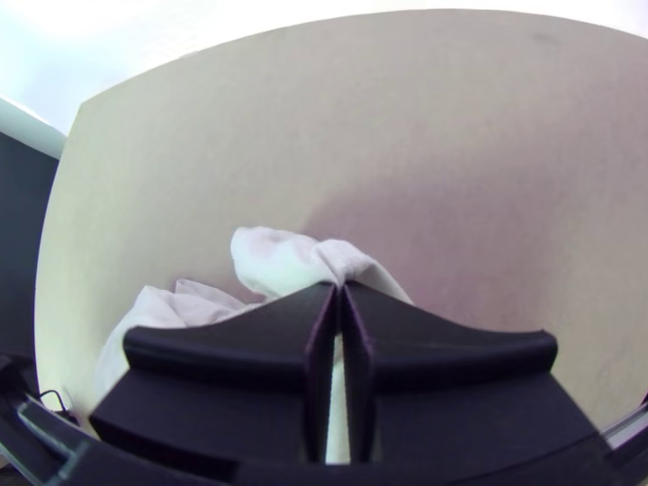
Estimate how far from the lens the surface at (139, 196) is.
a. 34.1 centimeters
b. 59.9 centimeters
a

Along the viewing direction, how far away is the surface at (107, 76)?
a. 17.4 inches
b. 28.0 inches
a

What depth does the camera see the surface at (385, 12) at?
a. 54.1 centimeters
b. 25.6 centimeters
b

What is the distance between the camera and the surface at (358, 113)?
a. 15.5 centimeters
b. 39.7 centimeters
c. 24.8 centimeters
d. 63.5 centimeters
c

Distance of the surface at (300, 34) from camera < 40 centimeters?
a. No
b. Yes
b

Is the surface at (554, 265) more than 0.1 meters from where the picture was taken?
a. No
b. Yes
b

